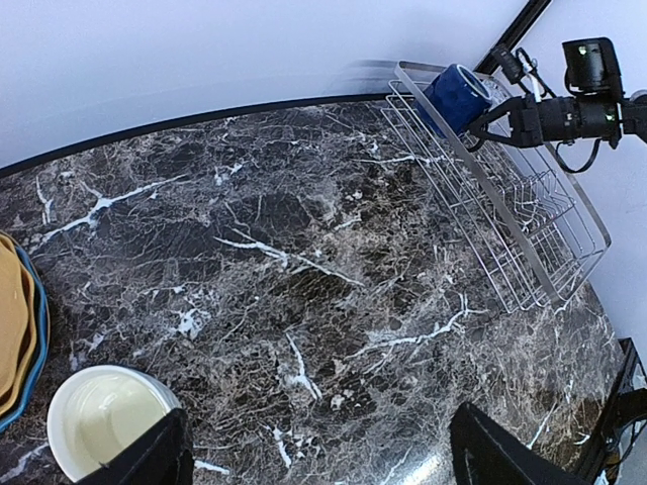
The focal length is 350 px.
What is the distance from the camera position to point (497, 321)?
0.429m

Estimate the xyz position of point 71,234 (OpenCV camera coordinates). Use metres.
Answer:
(-0.251, -0.009, 0.297)

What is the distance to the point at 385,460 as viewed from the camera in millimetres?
296

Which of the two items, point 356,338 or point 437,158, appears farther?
point 437,158

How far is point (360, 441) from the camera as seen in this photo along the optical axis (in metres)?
0.300

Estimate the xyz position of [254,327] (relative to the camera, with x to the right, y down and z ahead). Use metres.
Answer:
(-0.058, 0.080, 0.322)

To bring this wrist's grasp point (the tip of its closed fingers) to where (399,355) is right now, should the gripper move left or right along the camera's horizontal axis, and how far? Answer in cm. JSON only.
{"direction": "right", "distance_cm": 9.0}

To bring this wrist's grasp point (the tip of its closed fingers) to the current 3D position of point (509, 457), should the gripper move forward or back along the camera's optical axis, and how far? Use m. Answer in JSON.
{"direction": "back", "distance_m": 0.034}

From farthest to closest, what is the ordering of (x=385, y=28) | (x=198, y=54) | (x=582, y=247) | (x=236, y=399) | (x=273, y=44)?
1. (x=582, y=247)
2. (x=385, y=28)
3. (x=273, y=44)
4. (x=198, y=54)
5. (x=236, y=399)

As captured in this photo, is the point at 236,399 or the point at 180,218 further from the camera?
the point at 180,218

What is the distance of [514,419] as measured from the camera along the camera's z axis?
1.189 feet

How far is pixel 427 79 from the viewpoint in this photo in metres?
0.500

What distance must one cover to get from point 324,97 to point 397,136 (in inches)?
5.52

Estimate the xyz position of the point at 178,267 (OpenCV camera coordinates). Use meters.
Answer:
(-0.135, 0.023, 0.324)

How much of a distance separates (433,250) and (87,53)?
0.481 meters

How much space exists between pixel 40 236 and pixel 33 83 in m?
0.165

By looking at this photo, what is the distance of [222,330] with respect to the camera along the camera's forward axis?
1.019 ft

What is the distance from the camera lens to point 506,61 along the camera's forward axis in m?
0.360

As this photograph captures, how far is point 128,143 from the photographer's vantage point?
1.208ft

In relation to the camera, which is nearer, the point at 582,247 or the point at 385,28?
the point at 385,28

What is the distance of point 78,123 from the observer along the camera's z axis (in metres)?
0.338

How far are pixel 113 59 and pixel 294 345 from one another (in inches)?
14.21

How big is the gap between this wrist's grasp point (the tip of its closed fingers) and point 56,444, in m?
0.193

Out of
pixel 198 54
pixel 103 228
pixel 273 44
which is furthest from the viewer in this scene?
pixel 273 44

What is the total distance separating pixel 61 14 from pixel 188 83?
19.0cm

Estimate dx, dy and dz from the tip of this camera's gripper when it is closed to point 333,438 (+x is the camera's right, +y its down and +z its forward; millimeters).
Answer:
(15, 130, 201)

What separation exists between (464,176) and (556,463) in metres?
0.492
